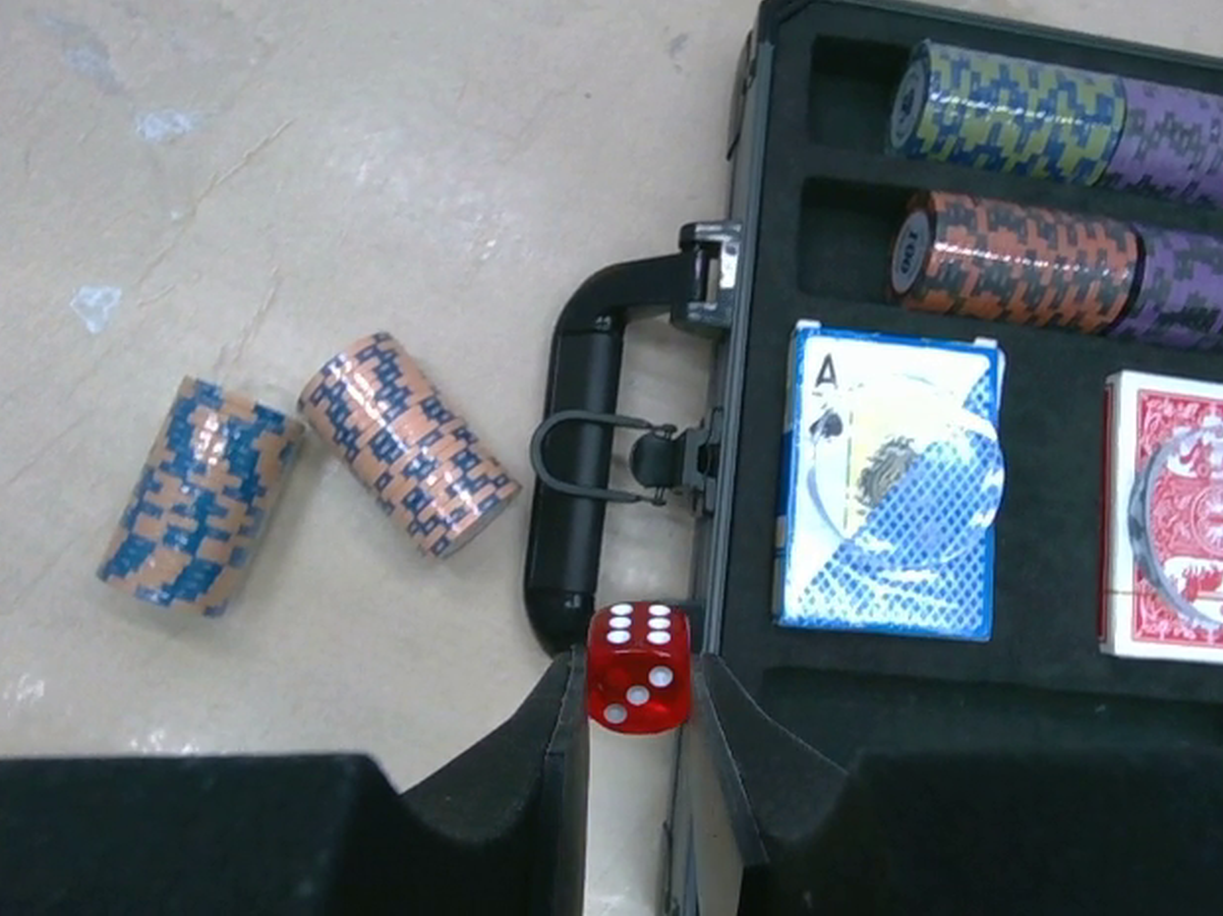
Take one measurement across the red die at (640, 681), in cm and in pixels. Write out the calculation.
Physical span ≈ 2.2 cm
Endpoints: (640, 604), (640, 734)
Span in the image = 734 - 604 = 130 px
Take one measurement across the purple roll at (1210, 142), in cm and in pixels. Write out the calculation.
Physical span ≈ 3.4 cm
Endpoints: (1200, 203), (1219, 97)
Span in the image = √((1219 - 1200)² + (203 - 97)²) = 108 px
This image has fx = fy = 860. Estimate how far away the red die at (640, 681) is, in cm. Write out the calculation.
Depth = focal length × physical span / span in the image = 860 × 2.2 / 130 = 14.6 cm
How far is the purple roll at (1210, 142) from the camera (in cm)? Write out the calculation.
Depth = focal length × physical span / span in the image = 860 × 3.4 / 108 = 27.1 cm
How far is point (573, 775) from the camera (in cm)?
8.5
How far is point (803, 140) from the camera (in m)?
0.278
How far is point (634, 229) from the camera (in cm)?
32.2
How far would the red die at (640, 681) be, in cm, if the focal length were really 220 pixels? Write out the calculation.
Depth = focal length × physical span / span in the image = 220 × 2.2 / 130 = 3.7 cm
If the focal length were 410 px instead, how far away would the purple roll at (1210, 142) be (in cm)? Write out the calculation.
Depth = focal length × physical span / span in the image = 410 × 3.4 / 108 = 12.9 cm
